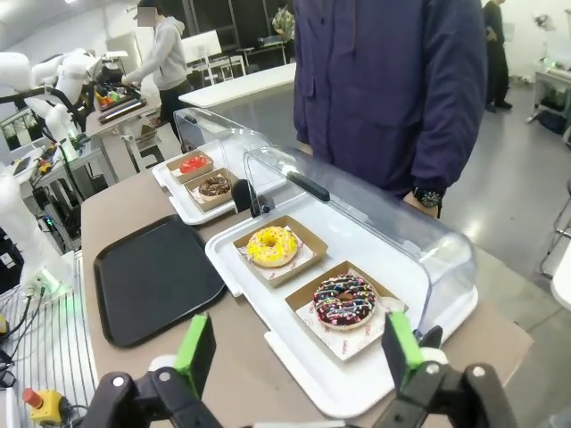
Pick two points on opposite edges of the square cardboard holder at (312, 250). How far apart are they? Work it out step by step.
True size ~ 13.5 cm
Opposite edges: (249, 267), (310, 231)
Size in the image = sqrt((310 - 249)**2 + (267 - 231)**2) = 71 px
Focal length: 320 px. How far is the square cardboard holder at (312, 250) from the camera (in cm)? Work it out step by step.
Depth = focal length * true size / size in the image = 320 * 13.5 / 71 = 60.8 cm
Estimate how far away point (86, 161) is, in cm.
194.4
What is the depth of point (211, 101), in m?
1.77
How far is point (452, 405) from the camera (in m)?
0.09
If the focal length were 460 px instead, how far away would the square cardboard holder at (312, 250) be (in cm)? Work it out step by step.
Depth = focal length * true size / size in the image = 460 * 13.5 / 71 = 87.5 cm
